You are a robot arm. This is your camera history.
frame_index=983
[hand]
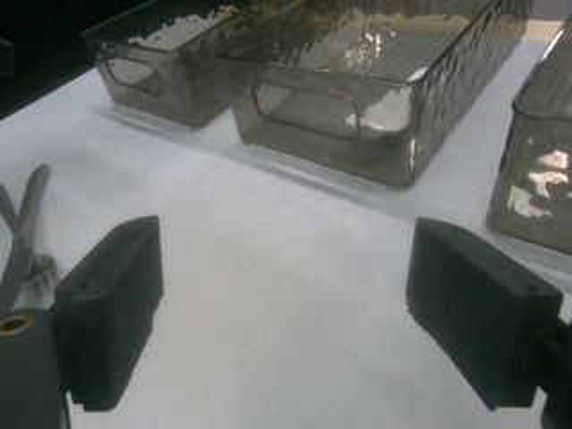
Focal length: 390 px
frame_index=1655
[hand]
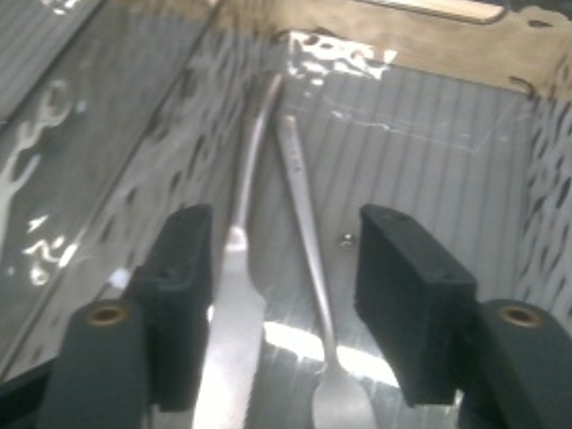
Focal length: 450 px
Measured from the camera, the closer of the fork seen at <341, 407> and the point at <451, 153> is the fork seen at <341, 407>.
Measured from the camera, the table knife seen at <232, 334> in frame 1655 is 19.0 cm away.
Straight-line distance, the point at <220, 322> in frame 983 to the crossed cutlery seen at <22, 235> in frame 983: 17.6 cm.
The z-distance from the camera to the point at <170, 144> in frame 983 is 35.0 cm.
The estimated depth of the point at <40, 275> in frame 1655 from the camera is 18.7 cm.
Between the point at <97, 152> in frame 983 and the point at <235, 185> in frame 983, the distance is 16.1 cm.
